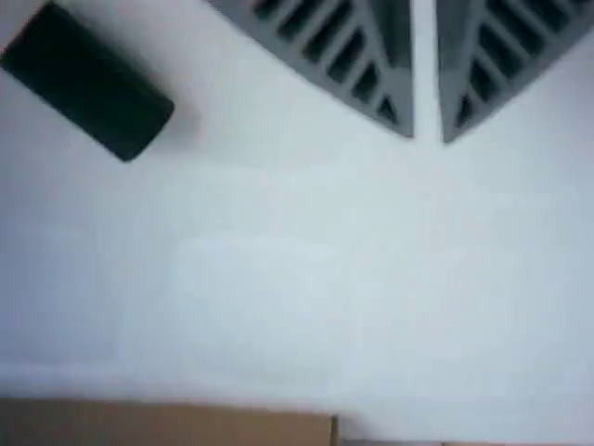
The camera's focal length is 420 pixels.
Would you say the spot at [251, 422] lies more than 16in from where the camera is? (Y/N)

N

Would you say the spot at [160, 402] lies more than 20in from where the camera is? (Y/N)

N

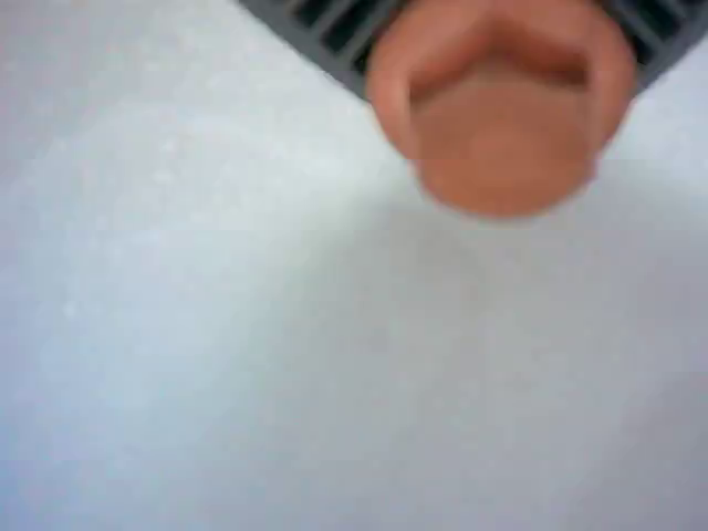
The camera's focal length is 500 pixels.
Would you say the spot at [154, 132] lies more than 2in from where the camera is? (Y/N)

Y

Would you say the spot at [45, 42] lies more than 2in from where the camera is? (Y/N)

Y

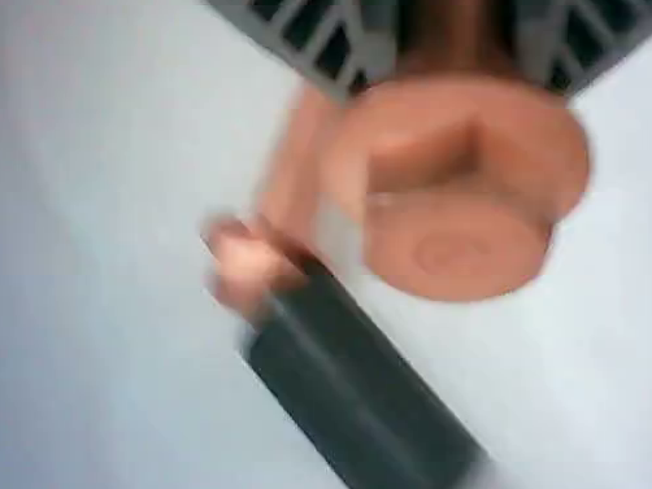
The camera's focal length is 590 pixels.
Would you say the spot at [369, 18] lies more than 5in from where the camera is? (Y/N)

N

Would you say the spot at [300, 144] lies more than 3.1in from where the camera is? (Y/N)

Y

